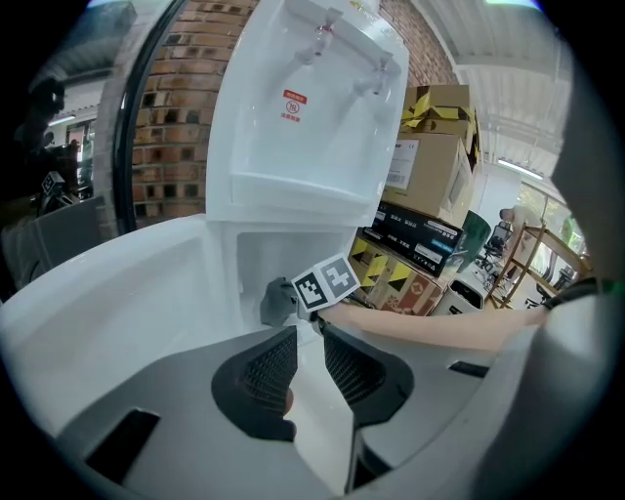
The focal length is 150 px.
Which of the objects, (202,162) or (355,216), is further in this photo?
(202,162)

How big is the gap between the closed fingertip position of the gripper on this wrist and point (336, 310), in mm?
132

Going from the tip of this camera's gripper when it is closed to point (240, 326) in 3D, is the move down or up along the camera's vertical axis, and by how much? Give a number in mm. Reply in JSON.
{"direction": "down", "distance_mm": 122}

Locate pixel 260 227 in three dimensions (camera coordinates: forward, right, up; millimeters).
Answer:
(208, -79, 31)

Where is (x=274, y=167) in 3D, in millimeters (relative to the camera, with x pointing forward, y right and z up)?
(183, -53, 110)

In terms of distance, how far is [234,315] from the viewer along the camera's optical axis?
0.260m

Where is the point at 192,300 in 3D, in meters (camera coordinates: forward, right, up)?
(0.171, -0.174, -0.076)

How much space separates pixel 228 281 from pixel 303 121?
0.272 m

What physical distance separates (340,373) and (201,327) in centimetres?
24.7

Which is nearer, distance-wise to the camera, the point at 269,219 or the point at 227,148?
the point at 227,148

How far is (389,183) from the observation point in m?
0.390

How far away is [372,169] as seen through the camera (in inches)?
9.69

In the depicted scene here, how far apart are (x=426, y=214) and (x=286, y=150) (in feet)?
1.211

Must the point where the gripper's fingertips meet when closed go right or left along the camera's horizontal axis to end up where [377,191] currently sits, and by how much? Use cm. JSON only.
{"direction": "right", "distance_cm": 11.2}

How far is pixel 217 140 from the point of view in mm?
116

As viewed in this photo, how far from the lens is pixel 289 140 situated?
174 mm

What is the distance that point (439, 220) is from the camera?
328 mm

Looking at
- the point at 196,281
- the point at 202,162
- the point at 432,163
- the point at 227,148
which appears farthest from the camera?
the point at 202,162

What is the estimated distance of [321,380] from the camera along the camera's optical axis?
34.6cm

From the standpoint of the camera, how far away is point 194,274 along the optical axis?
16.2 cm

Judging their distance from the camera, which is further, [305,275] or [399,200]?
[399,200]

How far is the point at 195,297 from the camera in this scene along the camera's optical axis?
174 mm

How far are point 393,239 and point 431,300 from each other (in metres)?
0.235

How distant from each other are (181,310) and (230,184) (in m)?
0.186

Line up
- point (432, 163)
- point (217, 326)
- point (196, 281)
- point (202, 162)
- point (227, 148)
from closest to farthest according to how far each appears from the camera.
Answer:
1. point (227, 148)
2. point (196, 281)
3. point (217, 326)
4. point (432, 163)
5. point (202, 162)

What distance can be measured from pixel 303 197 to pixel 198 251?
146 millimetres

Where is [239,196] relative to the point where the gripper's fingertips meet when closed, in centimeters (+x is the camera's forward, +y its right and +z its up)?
(4.1, -9.1, 11.1)
